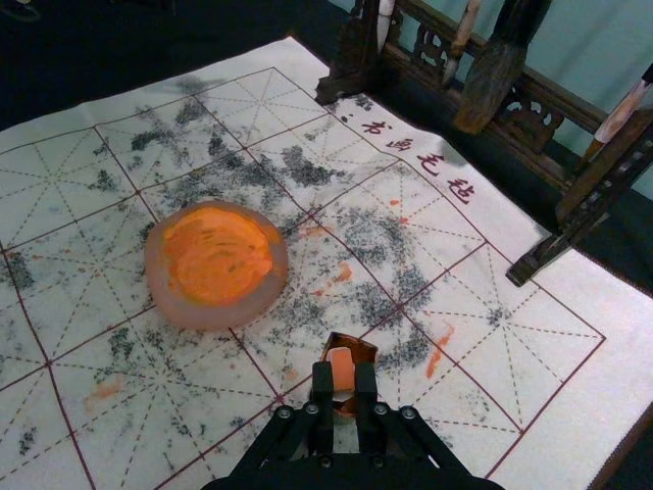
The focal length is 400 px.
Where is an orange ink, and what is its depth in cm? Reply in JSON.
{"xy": [216, 249], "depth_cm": 27.6}
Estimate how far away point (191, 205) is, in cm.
29.7
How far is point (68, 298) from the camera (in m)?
0.261
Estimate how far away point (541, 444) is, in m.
0.224
